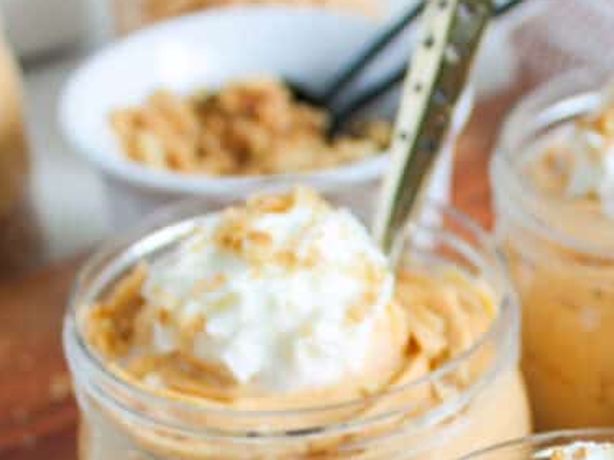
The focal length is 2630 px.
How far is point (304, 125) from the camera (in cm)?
57.5
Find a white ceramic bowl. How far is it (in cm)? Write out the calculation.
Pixel: (210, 68)
Opposite edges: (59, 119), (467, 94)
Size in the image = √((467 − 59)² + (119 − 94)²) = 409 px
Physical size ≈ 9.0 cm
Distance from the camera = focal length × physical size / size in the image = 2630 × 9.0 / 409 = 57.9 cm
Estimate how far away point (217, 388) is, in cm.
41.4
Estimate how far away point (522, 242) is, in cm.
46.5
